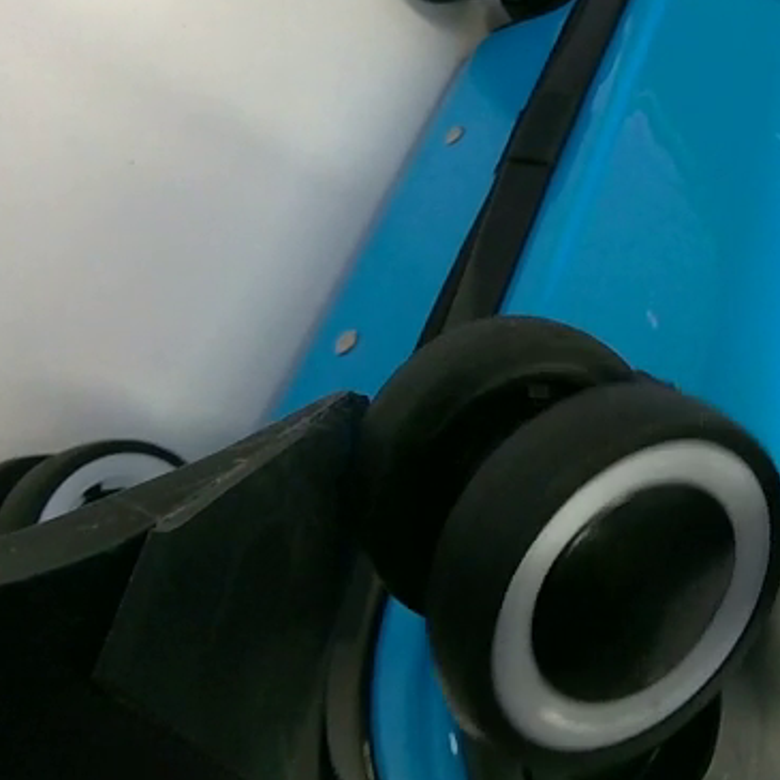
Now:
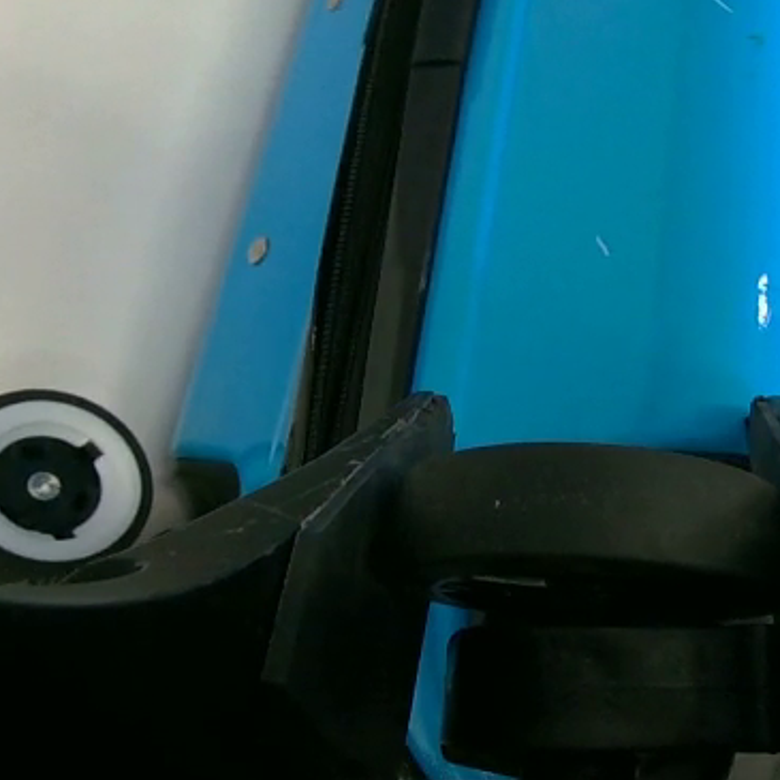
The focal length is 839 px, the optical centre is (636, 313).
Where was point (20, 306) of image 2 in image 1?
hidden
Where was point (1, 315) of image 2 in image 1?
hidden
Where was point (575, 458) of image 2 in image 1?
moved
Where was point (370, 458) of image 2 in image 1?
on the gripper
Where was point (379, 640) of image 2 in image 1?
on the gripper
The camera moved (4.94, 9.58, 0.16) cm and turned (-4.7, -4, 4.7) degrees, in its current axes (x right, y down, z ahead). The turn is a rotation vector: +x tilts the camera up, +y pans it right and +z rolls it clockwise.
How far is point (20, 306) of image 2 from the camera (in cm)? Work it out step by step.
In image 1: hidden, so can't triangulate
Depth ≈ 25.9 cm
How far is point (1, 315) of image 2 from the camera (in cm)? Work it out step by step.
In image 1: hidden, so can't triangulate
Depth ≈ 25.5 cm
